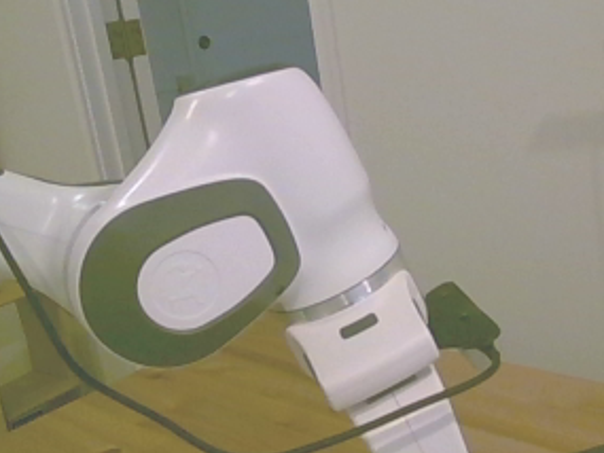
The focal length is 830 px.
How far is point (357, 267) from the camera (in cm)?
45.8
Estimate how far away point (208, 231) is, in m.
0.404
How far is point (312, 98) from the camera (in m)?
0.450
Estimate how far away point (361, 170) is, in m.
0.468
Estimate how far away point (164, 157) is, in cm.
42.6
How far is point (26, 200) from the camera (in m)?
0.483
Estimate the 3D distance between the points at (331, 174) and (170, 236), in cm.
9.6
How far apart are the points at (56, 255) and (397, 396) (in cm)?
21.5
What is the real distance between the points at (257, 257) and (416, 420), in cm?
11.6
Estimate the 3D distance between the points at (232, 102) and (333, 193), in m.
0.072
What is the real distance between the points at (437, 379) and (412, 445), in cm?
3.6
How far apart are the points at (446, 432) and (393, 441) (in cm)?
2.7
